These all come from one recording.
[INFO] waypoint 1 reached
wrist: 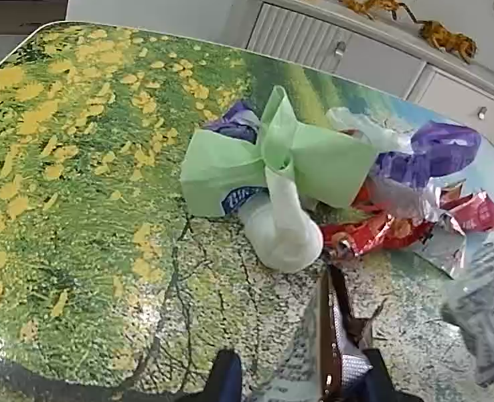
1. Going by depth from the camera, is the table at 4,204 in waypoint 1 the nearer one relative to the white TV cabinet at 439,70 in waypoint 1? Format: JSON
{"answer": true}
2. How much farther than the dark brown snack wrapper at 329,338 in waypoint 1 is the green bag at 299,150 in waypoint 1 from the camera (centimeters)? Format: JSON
{"answer_cm": 11.1}
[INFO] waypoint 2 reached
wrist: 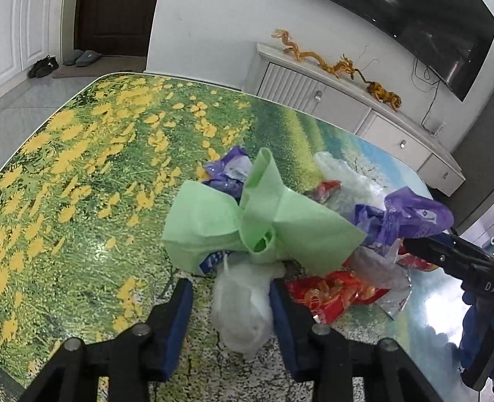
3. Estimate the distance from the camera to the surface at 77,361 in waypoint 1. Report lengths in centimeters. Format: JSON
{"answer_cm": 14.8}
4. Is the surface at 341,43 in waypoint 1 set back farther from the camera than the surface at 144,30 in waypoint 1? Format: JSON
{"answer": true}
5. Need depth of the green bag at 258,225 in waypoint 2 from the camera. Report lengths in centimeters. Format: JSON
{"answer_cm": 10.9}
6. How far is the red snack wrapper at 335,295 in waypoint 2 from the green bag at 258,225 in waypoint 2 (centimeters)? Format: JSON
{"answer_cm": 6.4}
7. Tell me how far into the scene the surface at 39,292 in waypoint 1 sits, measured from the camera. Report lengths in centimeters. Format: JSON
{"answer_cm": 16.6}
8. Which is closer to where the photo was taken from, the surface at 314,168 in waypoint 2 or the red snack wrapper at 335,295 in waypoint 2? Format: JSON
{"answer": "red snack wrapper at 335,295 in waypoint 2"}
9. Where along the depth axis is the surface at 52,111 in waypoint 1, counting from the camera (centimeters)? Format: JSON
{"answer_cm": 27.1}
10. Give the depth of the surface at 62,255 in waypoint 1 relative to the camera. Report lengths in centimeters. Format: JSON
{"answer_cm": 18.5}
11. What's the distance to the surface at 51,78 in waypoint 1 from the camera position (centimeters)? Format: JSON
{"answer_cm": 30.6}
